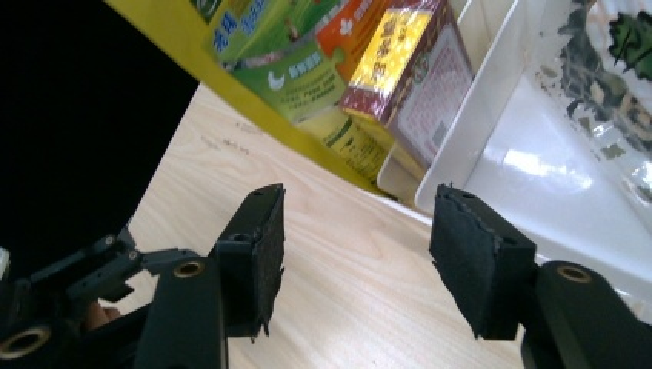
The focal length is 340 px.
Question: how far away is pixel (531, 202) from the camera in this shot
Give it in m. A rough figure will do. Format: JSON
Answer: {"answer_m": 0.20}

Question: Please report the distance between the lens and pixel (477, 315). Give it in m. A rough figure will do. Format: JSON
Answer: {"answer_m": 0.08}

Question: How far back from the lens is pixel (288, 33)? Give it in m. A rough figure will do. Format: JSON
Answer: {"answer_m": 0.12}

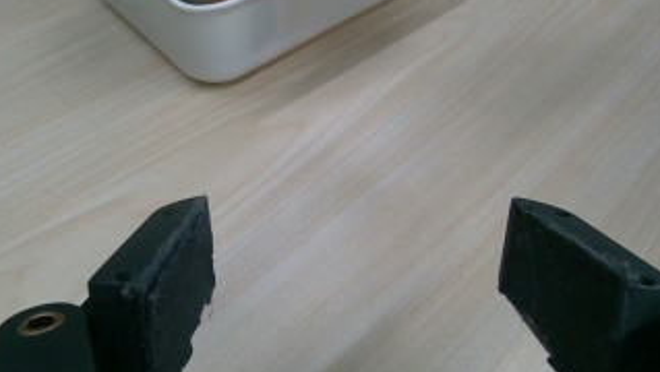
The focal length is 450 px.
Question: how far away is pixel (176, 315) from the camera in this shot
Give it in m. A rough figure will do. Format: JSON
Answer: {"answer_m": 0.07}

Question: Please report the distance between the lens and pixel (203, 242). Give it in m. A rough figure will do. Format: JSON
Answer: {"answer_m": 0.09}

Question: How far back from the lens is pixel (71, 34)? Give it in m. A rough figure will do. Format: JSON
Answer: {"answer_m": 0.25}

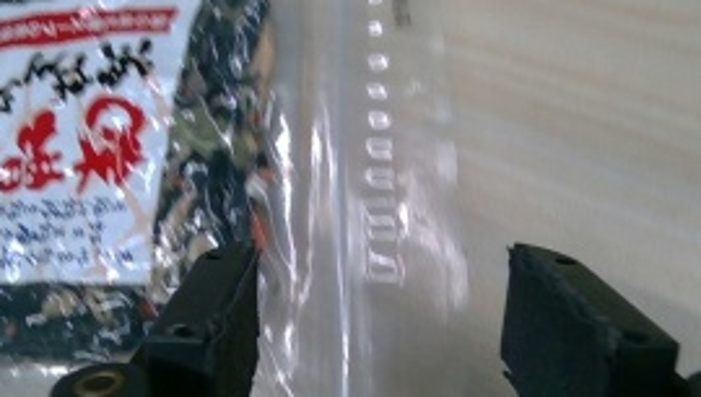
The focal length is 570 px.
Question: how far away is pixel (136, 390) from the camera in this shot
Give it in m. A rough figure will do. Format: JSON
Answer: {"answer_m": 0.06}

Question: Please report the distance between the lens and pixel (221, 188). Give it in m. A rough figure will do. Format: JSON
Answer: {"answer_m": 0.15}

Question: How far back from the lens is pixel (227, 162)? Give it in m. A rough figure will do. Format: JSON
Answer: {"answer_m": 0.16}

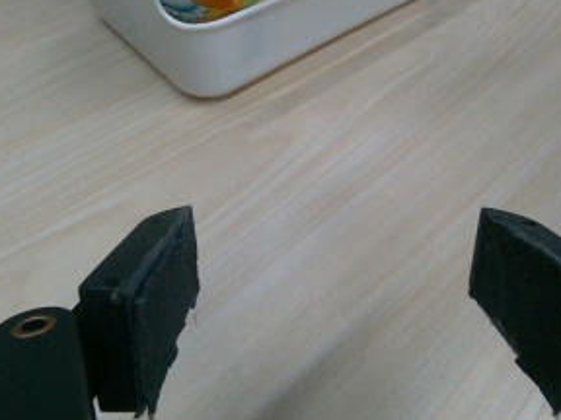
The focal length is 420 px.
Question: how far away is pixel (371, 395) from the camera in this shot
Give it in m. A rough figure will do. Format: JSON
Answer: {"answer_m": 0.15}

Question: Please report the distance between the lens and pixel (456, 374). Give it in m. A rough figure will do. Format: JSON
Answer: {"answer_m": 0.16}

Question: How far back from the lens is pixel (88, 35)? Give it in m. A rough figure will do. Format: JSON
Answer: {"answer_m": 0.27}

